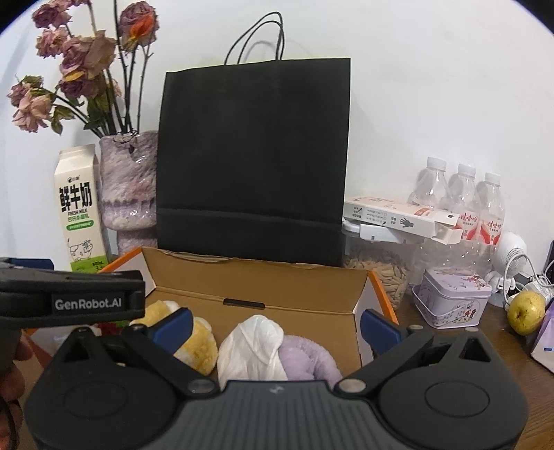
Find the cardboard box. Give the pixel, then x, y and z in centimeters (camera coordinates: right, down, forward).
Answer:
(256, 287), at (-2.9, 5.1, 34.2)

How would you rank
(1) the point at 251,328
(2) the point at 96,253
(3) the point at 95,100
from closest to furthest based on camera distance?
(1) the point at 251,328
(3) the point at 95,100
(2) the point at 96,253

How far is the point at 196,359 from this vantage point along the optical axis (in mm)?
195

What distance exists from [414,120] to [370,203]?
18.5cm

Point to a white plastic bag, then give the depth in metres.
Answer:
[252,342], 0.202 metres

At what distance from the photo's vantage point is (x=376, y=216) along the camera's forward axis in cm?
29.9

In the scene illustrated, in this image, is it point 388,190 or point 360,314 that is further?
point 388,190

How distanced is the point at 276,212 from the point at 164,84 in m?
0.246

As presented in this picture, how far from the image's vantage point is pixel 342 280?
0.320 meters

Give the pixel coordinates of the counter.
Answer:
[510, 363]

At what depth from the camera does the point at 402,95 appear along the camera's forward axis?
1.071 ft

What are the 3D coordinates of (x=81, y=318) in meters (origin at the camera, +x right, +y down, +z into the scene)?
(-0.109, 0.038, 0.108)

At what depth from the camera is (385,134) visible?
1.175 feet

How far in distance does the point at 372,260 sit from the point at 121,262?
340mm

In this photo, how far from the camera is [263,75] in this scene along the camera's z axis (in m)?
0.261

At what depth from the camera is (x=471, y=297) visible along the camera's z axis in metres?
0.281

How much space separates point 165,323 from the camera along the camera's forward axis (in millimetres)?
102

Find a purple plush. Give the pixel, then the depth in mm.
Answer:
(307, 356), 178 mm

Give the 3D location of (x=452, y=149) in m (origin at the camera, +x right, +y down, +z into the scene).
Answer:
(0.298, -0.172, 0.340)

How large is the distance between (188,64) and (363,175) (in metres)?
0.372

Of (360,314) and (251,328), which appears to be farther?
(360,314)
